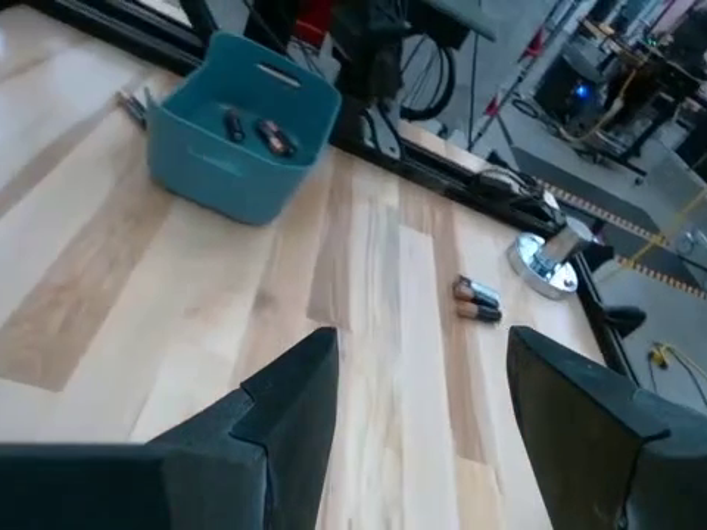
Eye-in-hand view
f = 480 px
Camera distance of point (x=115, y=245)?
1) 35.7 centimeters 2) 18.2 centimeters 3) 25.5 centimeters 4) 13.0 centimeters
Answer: 1) 35.7 centimeters
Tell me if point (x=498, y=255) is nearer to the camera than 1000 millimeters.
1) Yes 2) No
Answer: 1) Yes
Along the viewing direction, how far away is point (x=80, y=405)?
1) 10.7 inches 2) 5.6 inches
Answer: 1) 10.7 inches
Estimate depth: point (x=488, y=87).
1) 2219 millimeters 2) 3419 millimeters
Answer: 1) 2219 millimeters
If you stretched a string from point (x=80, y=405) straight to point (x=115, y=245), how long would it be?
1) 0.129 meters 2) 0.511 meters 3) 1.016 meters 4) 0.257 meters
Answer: 1) 0.129 meters
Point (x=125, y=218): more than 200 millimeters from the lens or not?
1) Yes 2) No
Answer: 1) Yes
